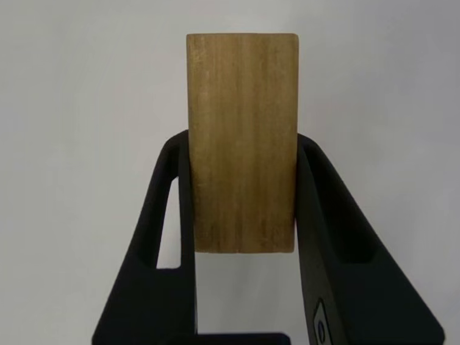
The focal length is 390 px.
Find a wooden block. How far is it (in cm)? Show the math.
Position in the image: (242, 65)
Opposite edges: (242, 33), (242, 252)
Apparent span = 252 − 33 = 219 px
Real span ≈ 5.8 cm
Distance = focal length × real span ÷ apparent span = 390 × 5.8 ÷ 219 = 10.3 cm
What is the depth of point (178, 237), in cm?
20.8
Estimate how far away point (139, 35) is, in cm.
20.2
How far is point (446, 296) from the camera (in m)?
0.201
